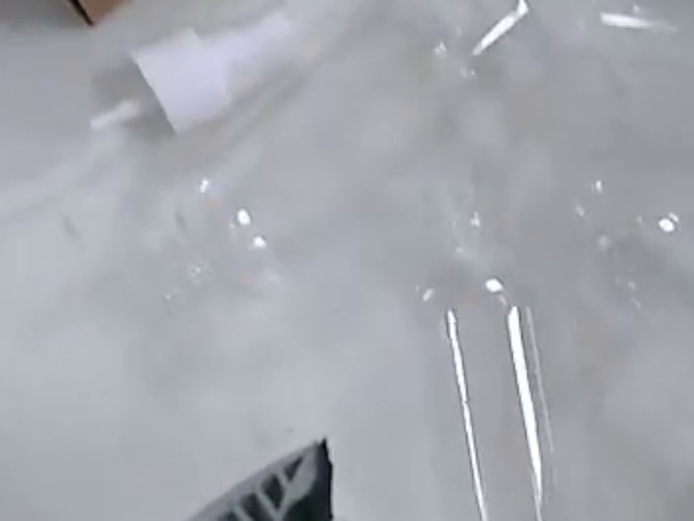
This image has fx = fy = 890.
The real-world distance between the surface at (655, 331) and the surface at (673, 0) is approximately 9.4 centimeters.
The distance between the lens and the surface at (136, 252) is 24.1 centimeters.
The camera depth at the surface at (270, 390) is 23.4 centimeters.
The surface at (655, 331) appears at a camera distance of 23.6 centimeters.
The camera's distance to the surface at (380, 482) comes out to 23.0 centimeters.
